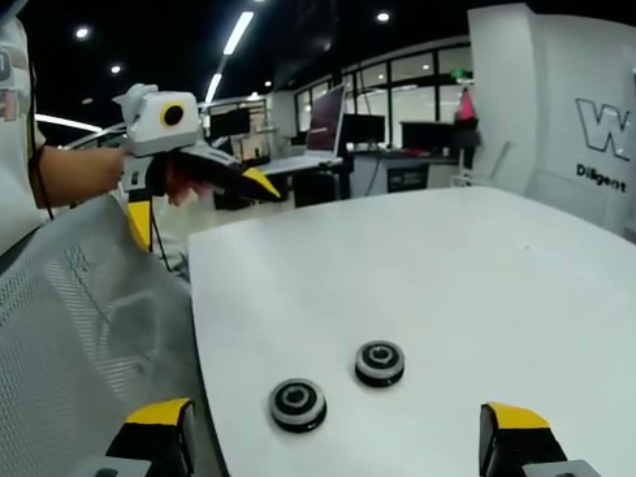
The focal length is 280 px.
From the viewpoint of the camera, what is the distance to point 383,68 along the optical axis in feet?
10.986

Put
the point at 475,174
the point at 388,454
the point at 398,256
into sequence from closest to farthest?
the point at 388,454
the point at 398,256
the point at 475,174

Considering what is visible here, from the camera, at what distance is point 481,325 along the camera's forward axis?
9.93 inches

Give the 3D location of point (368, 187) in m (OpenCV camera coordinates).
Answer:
(0.366, -0.376, 1.969)

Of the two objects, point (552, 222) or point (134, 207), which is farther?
point (552, 222)

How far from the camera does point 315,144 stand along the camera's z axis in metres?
0.888

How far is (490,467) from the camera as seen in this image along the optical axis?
52 millimetres

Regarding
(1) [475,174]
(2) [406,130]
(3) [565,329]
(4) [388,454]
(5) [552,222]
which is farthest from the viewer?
(2) [406,130]

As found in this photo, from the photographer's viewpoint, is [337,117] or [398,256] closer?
[398,256]

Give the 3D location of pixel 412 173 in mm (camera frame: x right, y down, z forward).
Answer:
(735, -525, 2032)

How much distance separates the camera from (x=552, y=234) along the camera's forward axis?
502mm

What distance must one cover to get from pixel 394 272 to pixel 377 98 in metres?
3.938

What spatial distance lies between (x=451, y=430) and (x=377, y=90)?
4221mm

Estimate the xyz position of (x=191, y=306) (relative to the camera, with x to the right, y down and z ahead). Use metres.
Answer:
(-0.179, 0.090, 0.349)

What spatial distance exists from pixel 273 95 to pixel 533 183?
4257mm

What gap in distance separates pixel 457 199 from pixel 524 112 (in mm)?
1628

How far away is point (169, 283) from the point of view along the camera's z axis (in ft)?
1.133

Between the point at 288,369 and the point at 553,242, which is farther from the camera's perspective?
the point at 553,242

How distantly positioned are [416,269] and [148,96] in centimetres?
40.2

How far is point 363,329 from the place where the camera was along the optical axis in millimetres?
269

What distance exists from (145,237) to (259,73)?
4.524 m

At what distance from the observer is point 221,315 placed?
0.994ft

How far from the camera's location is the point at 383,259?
413mm
